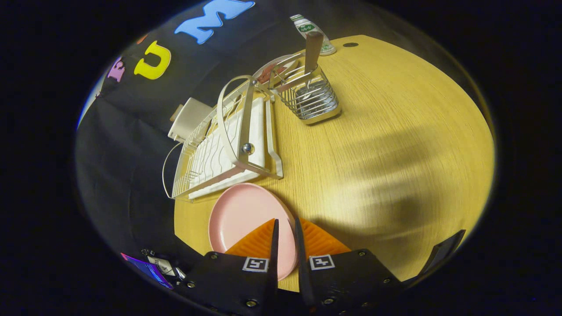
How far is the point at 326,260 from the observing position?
63mm

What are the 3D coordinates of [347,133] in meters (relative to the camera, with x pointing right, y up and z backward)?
(0.083, 0.046, -0.177)

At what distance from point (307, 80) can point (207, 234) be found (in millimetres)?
418

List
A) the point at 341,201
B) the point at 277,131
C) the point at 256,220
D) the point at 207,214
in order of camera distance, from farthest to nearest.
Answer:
1. the point at 207,214
2. the point at 277,131
3. the point at 256,220
4. the point at 341,201

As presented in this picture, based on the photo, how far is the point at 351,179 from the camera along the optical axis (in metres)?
0.15

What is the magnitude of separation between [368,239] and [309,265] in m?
0.09

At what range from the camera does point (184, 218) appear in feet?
1.39

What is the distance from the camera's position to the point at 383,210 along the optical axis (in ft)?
0.37

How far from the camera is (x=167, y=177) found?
78.0 centimetres

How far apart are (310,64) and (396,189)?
0.17m

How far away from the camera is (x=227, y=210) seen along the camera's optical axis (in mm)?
249

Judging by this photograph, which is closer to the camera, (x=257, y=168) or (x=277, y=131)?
(x=257, y=168)

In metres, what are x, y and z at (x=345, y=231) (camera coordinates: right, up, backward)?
(0.062, -0.082, -0.126)

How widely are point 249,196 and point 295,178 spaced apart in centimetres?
8.5

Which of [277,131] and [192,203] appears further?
[192,203]

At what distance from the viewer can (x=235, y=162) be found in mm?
151

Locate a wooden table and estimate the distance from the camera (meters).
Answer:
(395, 131), 0.135 meters

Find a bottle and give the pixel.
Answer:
(307, 29)

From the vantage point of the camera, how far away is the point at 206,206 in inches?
12.82

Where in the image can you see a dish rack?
(220, 149)
